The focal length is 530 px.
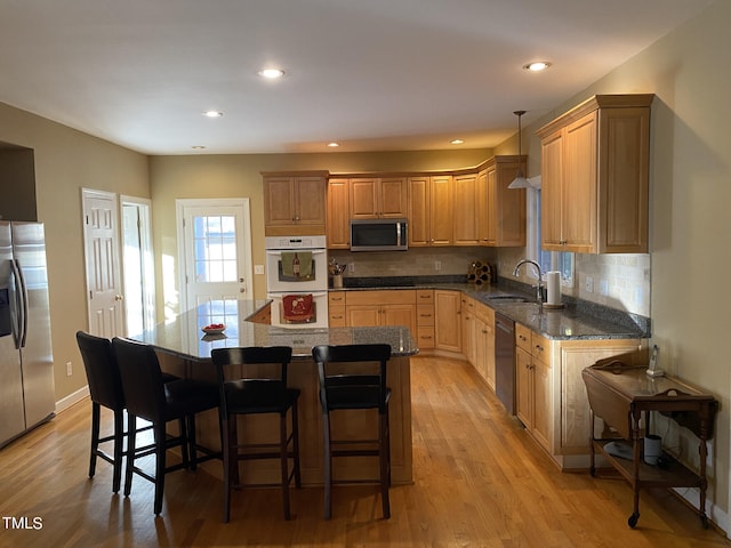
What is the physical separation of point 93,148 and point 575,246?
4.74 meters

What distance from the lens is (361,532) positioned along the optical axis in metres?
2.68

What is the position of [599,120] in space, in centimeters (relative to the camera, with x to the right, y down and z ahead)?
(140, -92, 315)

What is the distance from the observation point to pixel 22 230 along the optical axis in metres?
4.08

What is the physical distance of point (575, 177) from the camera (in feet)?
11.4

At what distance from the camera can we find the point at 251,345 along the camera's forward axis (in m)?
3.15

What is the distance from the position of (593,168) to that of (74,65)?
3265 mm

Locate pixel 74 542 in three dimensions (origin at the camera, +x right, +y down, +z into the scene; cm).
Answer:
(-146, 135, 264)

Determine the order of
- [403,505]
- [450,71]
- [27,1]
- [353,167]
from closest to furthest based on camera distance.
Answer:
[27,1], [403,505], [450,71], [353,167]

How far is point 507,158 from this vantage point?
555 centimetres

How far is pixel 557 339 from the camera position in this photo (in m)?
3.21

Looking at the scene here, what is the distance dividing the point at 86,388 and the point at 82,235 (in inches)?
59.1

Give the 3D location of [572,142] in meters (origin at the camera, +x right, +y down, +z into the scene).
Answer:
(1.38, -0.88, 3.50)

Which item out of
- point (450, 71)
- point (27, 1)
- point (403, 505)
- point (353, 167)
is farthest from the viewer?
point (353, 167)

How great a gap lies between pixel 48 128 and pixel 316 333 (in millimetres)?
3240

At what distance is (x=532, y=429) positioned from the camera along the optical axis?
371 centimetres

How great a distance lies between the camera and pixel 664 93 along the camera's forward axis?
304cm

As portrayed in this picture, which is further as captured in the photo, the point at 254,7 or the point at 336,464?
the point at 336,464

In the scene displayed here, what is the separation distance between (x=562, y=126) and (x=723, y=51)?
117 centimetres

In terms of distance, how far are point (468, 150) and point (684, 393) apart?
4.68 m

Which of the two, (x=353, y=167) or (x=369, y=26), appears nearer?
(x=369, y=26)

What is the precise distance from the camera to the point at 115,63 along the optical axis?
127 inches
